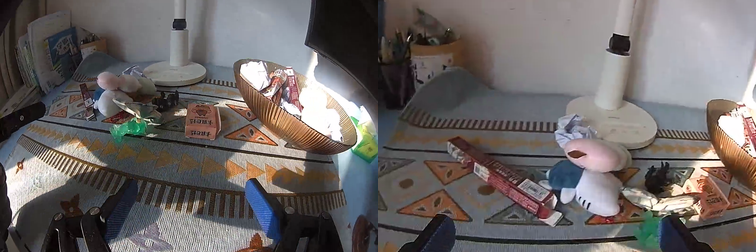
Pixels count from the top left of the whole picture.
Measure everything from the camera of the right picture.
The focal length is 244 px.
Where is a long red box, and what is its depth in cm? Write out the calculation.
Position in the image: (504, 181)
Edge pixels: (498, 190), (512, 169)
Size in the image = √((512 - 498)² + (190 - 169)²) = 25 px
True size ≈ 2.7 cm
Distance from the camera = focal length × true size / size in the image = 244 × 2.7 / 25 = 26.4 cm
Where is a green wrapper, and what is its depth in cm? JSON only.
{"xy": [649, 232], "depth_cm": 21.5}
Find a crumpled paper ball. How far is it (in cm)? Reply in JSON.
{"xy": [575, 129], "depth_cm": 31.3}
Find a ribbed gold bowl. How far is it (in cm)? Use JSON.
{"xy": [751, 175], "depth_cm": 24.6}
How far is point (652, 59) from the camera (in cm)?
43.9
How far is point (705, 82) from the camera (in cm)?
46.9
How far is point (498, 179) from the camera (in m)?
0.253
